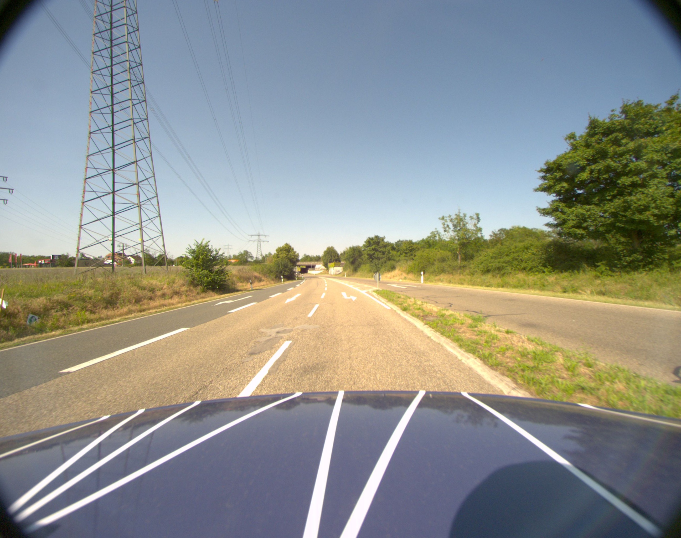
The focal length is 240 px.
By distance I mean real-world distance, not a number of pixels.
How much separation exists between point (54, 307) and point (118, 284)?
3555 millimetres

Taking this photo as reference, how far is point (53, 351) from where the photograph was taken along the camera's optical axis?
598 centimetres

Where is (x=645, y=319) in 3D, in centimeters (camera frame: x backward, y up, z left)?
(-701, -140, -890)

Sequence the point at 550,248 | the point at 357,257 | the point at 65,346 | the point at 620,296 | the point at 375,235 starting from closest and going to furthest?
the point at 65,346 → the point at 620,296 → the point at 550,248 → the point at 375,235 → the point at 357,257

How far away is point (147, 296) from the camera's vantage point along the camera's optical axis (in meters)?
14.4

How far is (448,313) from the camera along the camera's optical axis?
347 inches

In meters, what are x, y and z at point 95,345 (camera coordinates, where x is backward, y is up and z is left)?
(-6.32, -1.94, 6.50)

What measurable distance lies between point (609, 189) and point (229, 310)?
758 inches

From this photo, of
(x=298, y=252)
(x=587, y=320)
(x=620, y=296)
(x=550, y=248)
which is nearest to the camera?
(x=587, y=320)

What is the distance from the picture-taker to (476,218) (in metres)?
22.0

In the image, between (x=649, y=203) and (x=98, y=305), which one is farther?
(x=98, y=305)

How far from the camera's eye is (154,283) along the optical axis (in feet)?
54.2

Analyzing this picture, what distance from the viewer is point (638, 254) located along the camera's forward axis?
11.3 metres

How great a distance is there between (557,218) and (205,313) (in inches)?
721

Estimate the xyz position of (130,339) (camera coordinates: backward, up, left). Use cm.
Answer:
(-677, -191, 599)

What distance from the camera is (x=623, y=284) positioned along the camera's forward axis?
11372 mm

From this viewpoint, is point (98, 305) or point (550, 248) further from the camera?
point (550, 248)

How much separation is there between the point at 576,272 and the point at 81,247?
44.8 meters

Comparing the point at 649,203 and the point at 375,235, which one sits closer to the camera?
the point at 649,203

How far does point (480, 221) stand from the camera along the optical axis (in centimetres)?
2227

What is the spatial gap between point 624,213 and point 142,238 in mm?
39968

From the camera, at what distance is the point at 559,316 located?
777 cm

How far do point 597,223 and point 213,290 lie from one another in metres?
25.8
